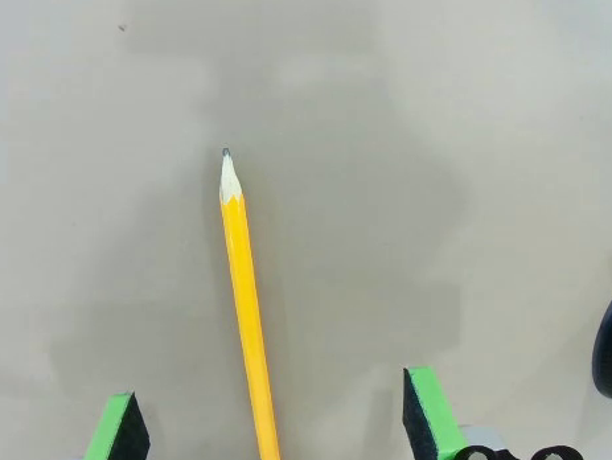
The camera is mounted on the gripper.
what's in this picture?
a yellow pencil lies on a plain light grey surface between two green and black gripper fingers, with a bit of something dark at the right edge.

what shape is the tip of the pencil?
a pointed cone

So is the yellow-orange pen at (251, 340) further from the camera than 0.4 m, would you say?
No

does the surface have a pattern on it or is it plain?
plain, with some soft shadows

